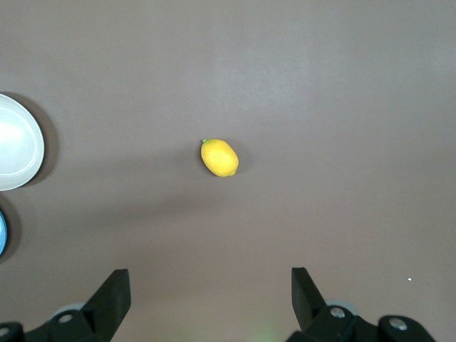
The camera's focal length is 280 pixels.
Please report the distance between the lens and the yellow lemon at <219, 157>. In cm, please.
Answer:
About 55.5 centimetres.
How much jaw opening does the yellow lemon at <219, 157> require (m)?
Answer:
0.065 metres, roughly.
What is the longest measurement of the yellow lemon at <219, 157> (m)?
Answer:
About 0.097 metres, I think.
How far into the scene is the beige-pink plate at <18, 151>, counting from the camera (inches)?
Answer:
About 22.7 inches.
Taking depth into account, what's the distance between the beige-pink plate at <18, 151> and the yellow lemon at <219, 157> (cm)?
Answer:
Roughly 42.9 centimetres in a straight line.
